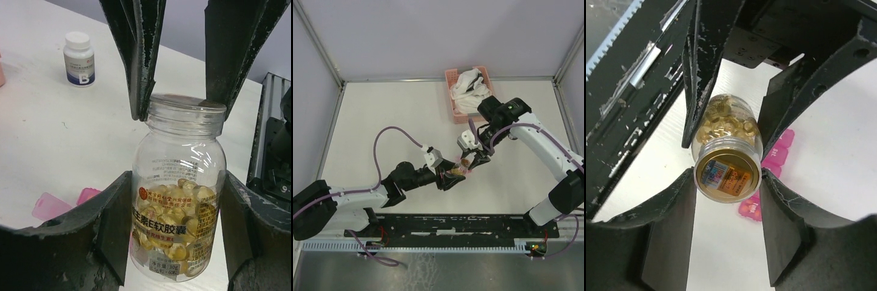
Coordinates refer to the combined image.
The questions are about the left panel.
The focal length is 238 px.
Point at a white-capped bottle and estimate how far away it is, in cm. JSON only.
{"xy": [79, 58], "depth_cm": 40.1}
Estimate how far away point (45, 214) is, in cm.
24.4
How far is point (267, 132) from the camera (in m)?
0.463
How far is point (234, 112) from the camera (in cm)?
50.4
